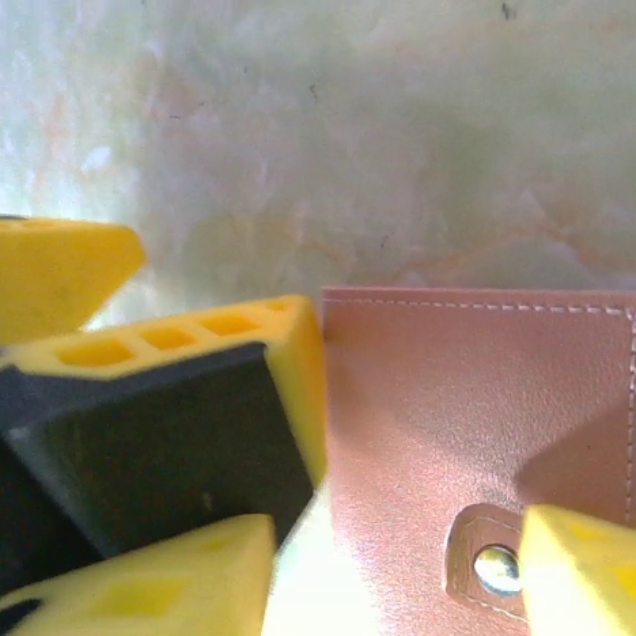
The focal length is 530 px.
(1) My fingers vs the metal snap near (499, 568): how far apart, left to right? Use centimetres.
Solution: Right: 2.1cm.
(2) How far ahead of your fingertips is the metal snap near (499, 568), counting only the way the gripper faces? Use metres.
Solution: 0.009m.
